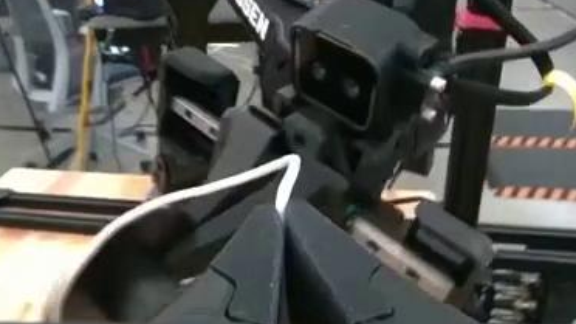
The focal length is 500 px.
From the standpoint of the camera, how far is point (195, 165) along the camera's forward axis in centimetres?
29.1

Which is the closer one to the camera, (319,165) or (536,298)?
(319,165)

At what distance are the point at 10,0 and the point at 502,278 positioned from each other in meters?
2.143

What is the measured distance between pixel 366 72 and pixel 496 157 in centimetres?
231.7

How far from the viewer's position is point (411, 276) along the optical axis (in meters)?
0.219

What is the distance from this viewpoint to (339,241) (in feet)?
0.279

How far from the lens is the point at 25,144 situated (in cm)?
263.6

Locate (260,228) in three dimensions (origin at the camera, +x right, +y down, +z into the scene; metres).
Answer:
(-0.005, 0.012, 0.089)

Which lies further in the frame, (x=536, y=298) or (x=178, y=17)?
(x=536, y=298)

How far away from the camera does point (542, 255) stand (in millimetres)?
652

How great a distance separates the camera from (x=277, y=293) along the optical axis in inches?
2.74

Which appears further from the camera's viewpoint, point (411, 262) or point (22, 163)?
point (22, 163)

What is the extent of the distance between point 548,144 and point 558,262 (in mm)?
2030

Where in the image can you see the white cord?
(174, 197)

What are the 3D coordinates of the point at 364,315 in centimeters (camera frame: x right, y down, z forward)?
(0.9, 1.8, 6.2)

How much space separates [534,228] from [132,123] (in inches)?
85.85

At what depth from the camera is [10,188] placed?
796mm

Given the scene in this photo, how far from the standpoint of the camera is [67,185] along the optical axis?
0.825 meters
